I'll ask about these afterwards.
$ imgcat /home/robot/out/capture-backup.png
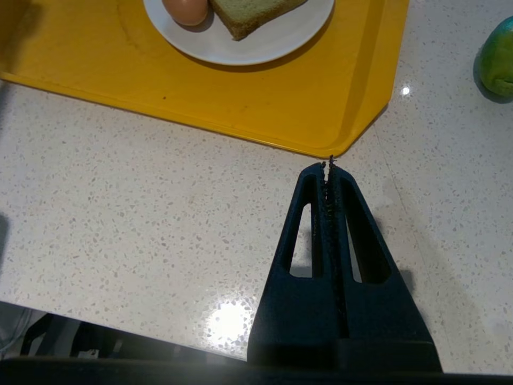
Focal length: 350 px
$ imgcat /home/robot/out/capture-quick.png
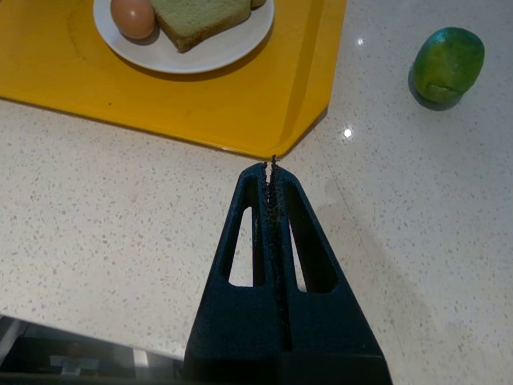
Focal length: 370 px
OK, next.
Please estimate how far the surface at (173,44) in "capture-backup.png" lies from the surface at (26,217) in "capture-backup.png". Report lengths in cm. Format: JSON {"estimate_cm": 21.4}
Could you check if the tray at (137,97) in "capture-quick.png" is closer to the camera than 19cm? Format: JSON {"estimate": false}
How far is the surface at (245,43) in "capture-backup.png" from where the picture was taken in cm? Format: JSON {"estimate_cm": 35.7}
